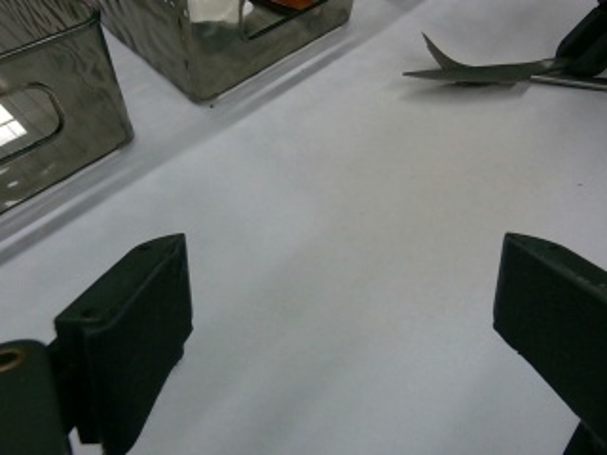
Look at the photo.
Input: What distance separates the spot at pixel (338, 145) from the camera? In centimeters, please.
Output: roughly 25.4 centimeters
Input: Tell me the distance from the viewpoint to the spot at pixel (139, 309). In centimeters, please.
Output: roughly 7.2 centimeters
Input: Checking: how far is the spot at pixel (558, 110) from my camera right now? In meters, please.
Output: roughly 0.293 meters
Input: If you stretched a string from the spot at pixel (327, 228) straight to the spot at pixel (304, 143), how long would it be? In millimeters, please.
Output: roughly 61 millimeters
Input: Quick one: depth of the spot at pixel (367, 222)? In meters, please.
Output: roughly 0.227 meters
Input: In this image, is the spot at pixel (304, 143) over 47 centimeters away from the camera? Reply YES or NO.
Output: NO
